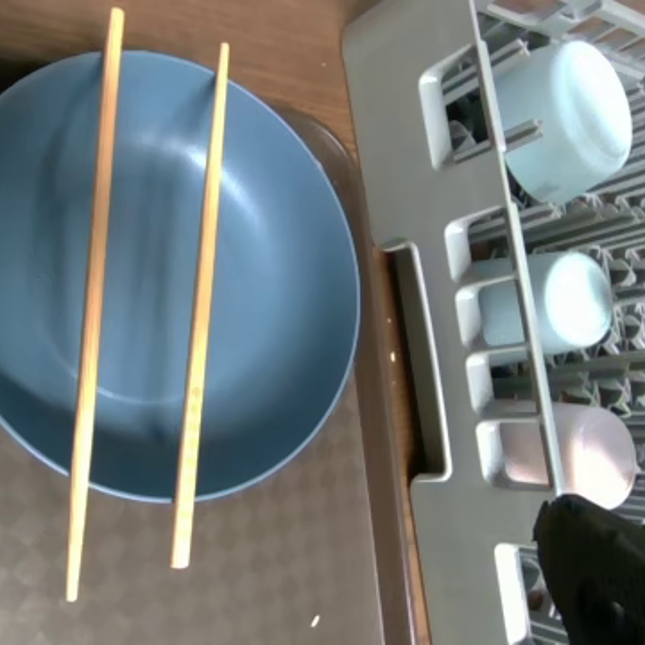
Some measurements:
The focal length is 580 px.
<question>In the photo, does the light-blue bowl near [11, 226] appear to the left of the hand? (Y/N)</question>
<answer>Y.</answer>
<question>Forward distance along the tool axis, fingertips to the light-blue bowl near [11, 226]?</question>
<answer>The approach depth from the fingertips to the light-blue bowl near [11, 226] is about 7.1 inches.</answer>
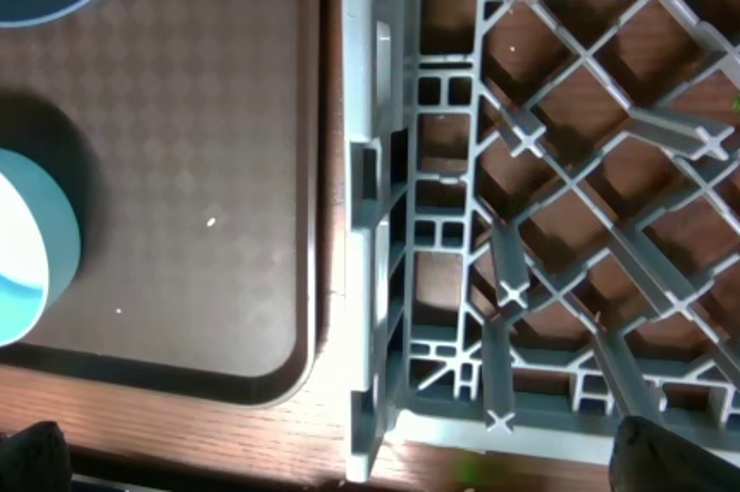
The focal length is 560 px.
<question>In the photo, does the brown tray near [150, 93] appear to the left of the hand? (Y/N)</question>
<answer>Y.</answer>
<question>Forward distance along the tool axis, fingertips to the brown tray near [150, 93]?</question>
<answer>The approach depth from the fingertips to the brown tray near [150, 93] is about 9.3 inches.</answer>
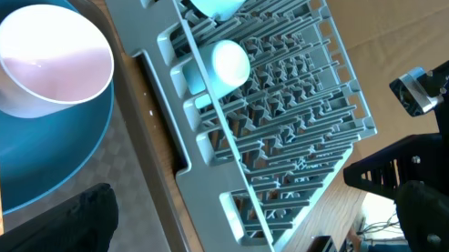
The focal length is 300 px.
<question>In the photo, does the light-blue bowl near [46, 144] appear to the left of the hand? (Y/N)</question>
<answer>Y.</answer>
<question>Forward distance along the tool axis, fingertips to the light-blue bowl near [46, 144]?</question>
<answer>The approach depth from the fingertips to the light-blue bowl near [46, 144] is about 5.4 inches.</answer>
